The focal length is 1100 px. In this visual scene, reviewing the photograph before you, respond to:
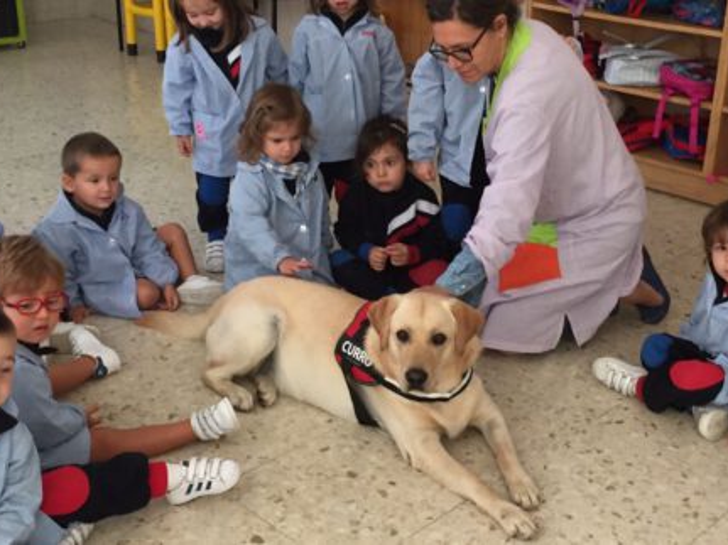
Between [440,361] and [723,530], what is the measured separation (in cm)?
70

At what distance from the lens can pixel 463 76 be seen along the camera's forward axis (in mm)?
2816

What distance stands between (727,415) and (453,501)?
0.76m

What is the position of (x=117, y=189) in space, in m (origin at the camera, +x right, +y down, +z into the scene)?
(-0.74, -0.25, 3.33)

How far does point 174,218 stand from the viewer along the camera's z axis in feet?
13.7

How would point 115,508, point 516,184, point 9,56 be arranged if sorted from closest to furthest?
point 115,508 < point 516,184 < point 9,56

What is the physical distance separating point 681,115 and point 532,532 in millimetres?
2828

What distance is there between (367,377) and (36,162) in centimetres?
274

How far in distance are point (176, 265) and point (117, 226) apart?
0.90 ft

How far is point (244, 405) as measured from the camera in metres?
2.78

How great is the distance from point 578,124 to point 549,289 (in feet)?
1.53

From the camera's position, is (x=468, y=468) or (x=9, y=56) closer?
(x=468, y=468)

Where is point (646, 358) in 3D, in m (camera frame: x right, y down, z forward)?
(0.73, 0.22, 2.84)

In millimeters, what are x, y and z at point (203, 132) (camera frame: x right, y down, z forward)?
(-555, -485, 3824)

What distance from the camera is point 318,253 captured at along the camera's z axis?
344 centimetres

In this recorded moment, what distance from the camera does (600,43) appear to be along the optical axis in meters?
4.81

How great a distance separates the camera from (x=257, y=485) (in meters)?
2.48

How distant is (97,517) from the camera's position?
7.44 feet

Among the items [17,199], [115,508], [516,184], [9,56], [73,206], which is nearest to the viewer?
[115,508]

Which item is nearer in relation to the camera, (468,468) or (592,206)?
(468,468)

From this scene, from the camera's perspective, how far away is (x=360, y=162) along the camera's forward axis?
136 inches

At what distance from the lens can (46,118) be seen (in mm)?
5524

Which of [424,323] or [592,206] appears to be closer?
[424,323]
